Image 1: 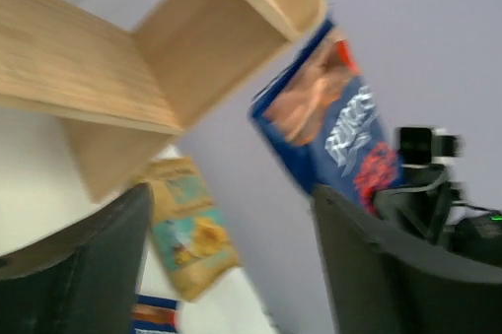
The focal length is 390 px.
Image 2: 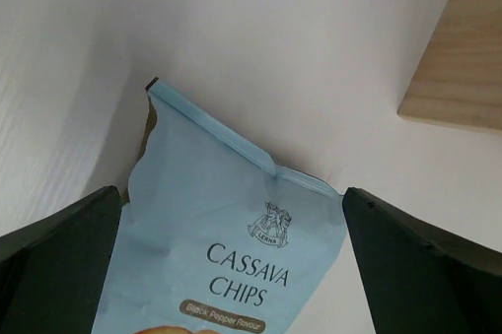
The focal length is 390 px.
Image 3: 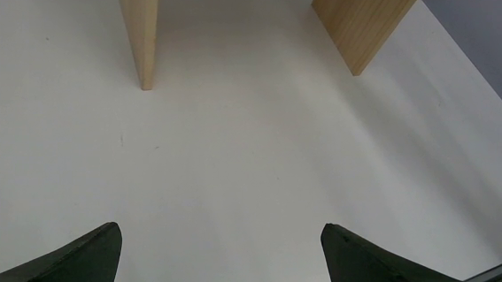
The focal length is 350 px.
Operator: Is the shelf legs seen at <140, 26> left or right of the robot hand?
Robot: left
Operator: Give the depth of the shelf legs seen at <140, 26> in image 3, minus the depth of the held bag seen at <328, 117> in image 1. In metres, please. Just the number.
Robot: 0.194
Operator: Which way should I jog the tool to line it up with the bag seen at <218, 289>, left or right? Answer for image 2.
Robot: left
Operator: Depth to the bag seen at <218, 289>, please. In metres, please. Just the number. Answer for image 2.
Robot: 0.221
